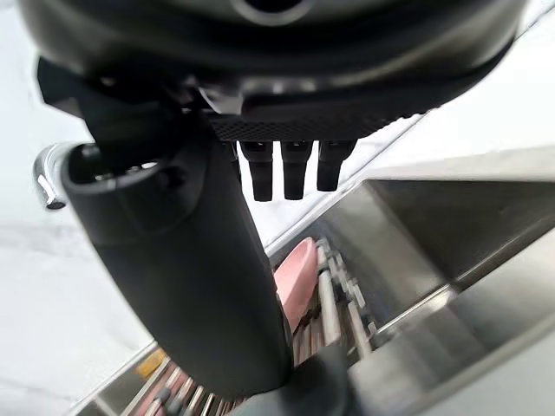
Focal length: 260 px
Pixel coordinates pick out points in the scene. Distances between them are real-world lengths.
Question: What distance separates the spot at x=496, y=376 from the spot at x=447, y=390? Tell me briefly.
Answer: The distance is about 0.5 inches.

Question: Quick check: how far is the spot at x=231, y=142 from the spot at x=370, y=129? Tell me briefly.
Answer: Somewhere around 1.9 inches.

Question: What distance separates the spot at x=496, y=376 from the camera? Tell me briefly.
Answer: Approximately 2.5 inches.

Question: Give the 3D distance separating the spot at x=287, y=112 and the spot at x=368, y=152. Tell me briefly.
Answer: Just about 19.5 inches.

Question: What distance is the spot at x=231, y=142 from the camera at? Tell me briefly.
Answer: I'd say 3.7 inches.

